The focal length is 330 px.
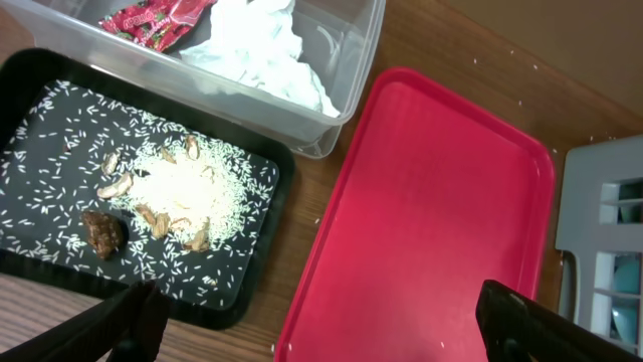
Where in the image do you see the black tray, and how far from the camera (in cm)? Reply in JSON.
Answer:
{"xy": [208, 266], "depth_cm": 32.8}

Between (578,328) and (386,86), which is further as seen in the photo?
(386,86)

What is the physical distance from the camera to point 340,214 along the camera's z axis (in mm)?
379

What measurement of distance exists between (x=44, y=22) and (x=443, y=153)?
43.0 cm

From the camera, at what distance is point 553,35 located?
50.8 centimetres

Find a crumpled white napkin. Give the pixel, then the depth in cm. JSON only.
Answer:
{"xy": [267, 50], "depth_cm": 34.3}

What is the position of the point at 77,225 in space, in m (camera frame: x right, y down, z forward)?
(-0.230, 0.041, 0.303)

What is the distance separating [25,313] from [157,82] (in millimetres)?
232

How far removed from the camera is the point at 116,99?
332 millimetres

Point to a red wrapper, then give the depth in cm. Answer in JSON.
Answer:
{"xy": [151, 20], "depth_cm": 35.0}

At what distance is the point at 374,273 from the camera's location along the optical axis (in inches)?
14.84

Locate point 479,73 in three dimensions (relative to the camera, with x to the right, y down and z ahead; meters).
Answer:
(0.234, -0.161, 0.482)

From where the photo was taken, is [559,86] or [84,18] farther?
[559,86]

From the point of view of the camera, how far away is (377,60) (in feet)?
1.429

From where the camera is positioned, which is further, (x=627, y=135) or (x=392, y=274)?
(x=627, y=135)

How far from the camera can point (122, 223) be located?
0.313m

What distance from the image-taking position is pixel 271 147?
13.56 inches

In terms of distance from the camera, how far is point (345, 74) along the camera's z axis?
362 millimetres

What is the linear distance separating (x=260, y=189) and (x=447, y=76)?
31.1cm

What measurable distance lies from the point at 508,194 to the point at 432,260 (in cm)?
15.7
